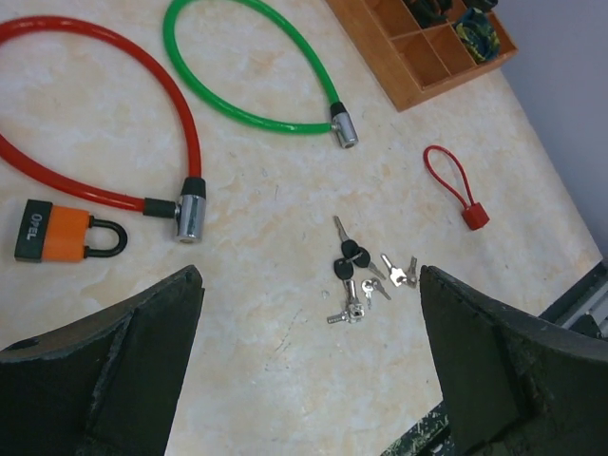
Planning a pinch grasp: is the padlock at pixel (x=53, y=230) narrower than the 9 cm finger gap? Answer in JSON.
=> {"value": true}
